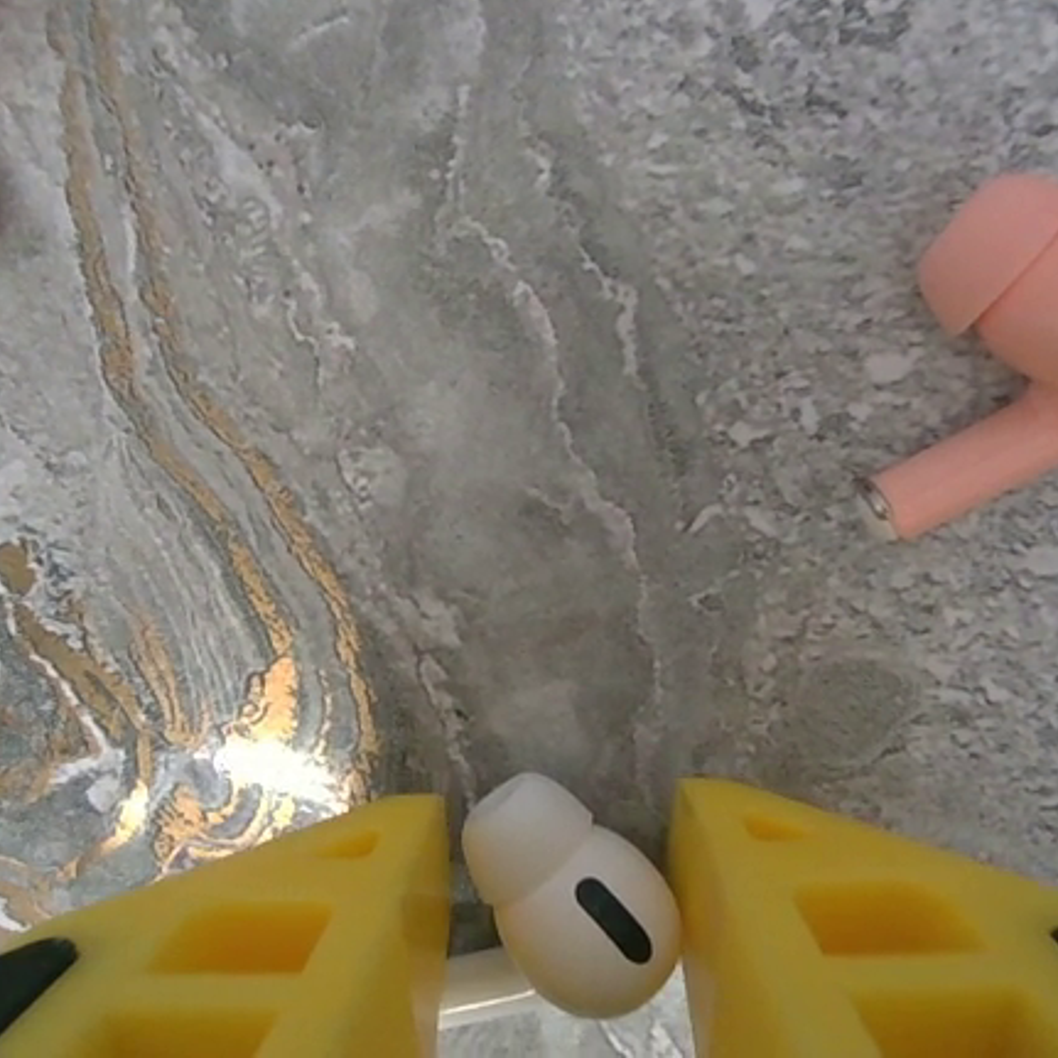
Looking at the picture, what's the actual width of the white earbud (centimeters)?
1.5 cm
Longest side of the white earbud — how long (centimeters)?
2.3 cm
